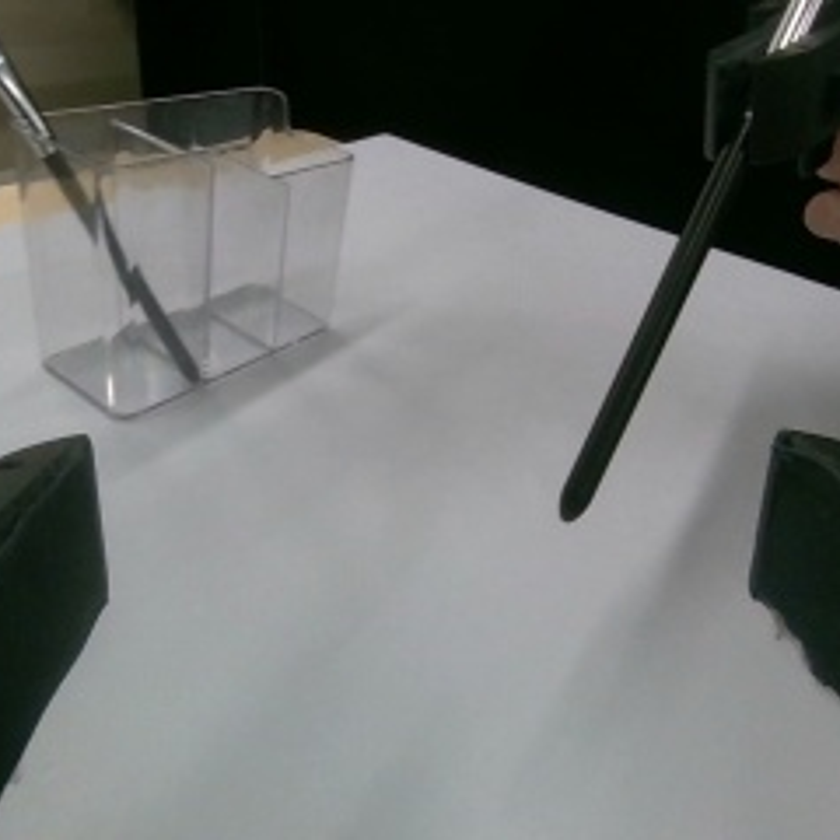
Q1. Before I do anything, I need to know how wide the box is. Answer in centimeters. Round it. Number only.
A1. 13

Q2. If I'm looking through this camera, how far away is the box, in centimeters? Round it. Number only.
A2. 28

